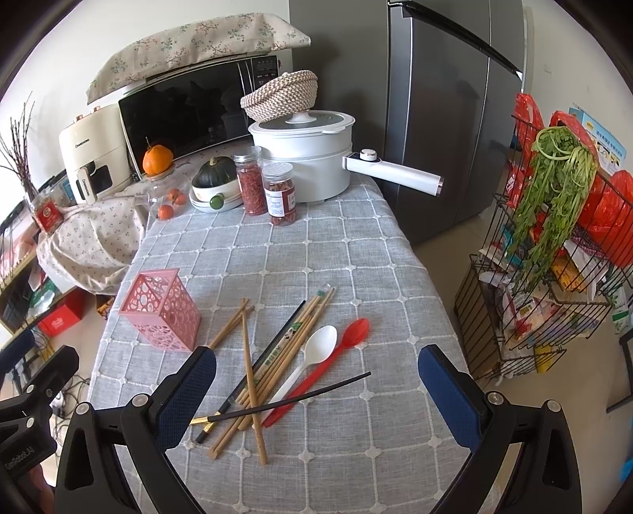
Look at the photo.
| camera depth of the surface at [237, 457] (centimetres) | 21 |
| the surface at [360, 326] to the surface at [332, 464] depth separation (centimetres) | 11 |
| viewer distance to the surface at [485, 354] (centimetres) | 44 |
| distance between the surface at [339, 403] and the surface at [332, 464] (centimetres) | 8 |
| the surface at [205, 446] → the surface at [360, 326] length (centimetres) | 25 |
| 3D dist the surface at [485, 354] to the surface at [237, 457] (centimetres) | 53 |
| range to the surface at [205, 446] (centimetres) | 22 |
